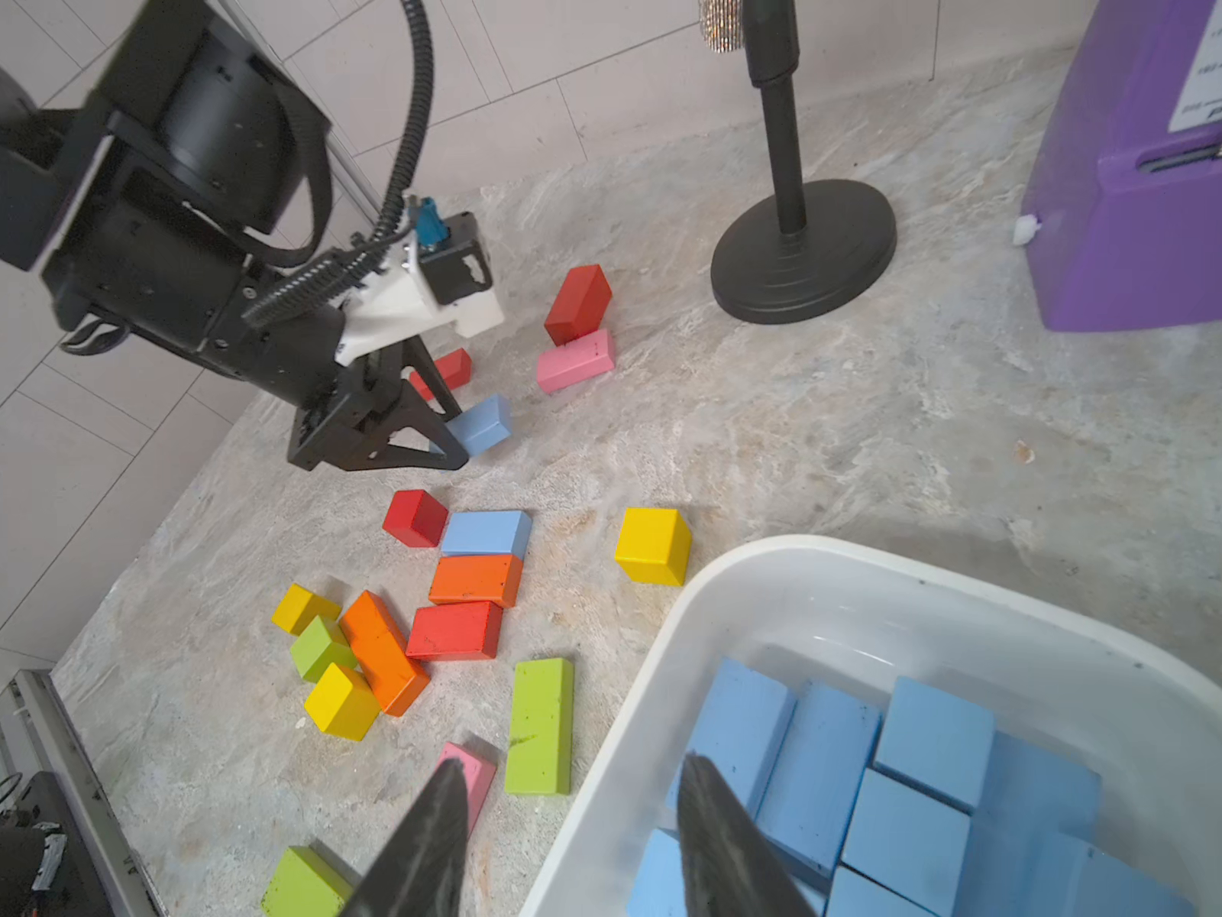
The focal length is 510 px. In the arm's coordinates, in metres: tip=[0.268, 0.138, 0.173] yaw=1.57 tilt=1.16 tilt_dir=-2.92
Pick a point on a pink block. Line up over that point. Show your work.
Pink block: pixel (577, 361)
Spot straight below the gripper: (750, 852)
Offset right in the image ≈ -0.070 m
Offset up in the image ≈ 0.294 m
Image right, in the arm's axes = (cos(yaw), sin(yaw)) = (cos(1.57), sin(1.57)) = (0.001, 1.000)
Image up, in the arm's axes = (-sin(yaw), cos(yaw)) = (-1.000, 0.001)
Move = offset right · image right + offset up · image up = -0.070 · (0.001, 1.000) + 0.294 · (-1.000, 0.001) = (-0.294, -0.070) m
Target = tip + move = (0.268, 0.138) + (-0.294, -0.070) = (-0.026, 0.068) m
Length of the move = √((-0.294)² + (-0.070)²) = 0.302 m
Lined up before moving (within 0.02 m)? 0.302 ≥ 0.02, so no
